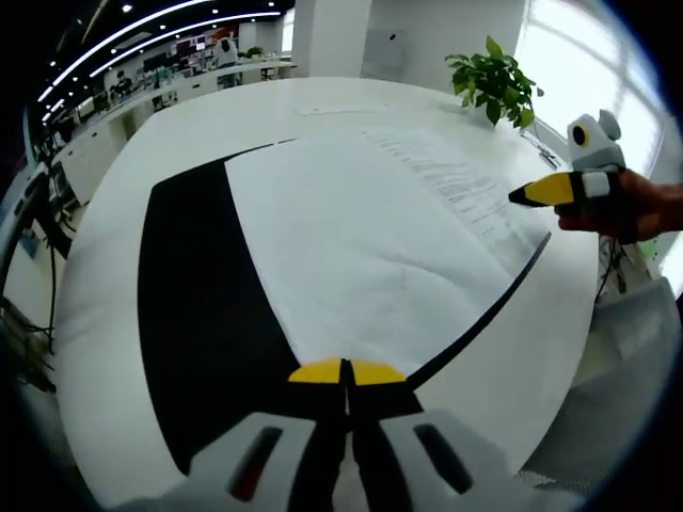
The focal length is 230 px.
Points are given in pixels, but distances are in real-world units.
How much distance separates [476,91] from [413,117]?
0.416 metres

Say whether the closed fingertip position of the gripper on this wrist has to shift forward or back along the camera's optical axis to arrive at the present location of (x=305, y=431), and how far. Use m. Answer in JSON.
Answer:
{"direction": "back", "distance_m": 0.067}

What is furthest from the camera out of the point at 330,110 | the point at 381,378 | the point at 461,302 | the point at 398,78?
the point at 398,78

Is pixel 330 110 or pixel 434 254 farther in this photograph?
pixel 330 110

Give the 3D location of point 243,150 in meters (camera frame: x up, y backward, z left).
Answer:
(0.146, -0.268, 0.140)

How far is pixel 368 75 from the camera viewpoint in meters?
2.659

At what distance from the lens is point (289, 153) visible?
26.1 centimetres

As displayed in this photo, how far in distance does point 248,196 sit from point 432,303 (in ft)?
0.629

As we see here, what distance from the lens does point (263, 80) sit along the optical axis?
3.415 metres

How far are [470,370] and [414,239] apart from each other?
0.115m

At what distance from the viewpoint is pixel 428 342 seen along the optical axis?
13.0 cm

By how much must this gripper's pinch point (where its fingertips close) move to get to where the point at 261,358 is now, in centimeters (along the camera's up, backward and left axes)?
(-0.4, -0.4, 5.3)

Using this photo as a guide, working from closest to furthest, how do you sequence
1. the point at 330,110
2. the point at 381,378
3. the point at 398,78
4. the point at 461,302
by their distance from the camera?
the point at 381,378, the point at 461,302, the point at 330,110, the point at 398,78

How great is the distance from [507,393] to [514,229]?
18.6 centimetres

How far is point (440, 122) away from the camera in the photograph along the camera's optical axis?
47.9 centimetres

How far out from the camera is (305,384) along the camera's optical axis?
78 mm

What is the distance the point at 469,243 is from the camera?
186mm

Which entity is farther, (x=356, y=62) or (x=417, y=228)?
(x=356, y=62)

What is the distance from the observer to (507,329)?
14.6cm

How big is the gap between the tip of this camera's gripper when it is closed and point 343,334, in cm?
1.9

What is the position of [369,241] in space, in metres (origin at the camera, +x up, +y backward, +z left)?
(0.011, -0.178, -0.020)

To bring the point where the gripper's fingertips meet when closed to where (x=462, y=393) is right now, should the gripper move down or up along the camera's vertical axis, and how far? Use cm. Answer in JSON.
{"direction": "down", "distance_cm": 3.4}

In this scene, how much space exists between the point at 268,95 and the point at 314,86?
0.613ft

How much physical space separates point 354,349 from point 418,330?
0.145ft

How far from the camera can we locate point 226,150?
0.267 meters

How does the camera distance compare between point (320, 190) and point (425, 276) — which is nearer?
point (425, 276)

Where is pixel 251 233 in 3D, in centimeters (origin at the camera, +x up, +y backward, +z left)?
(1.9, -17.6, 7.8)
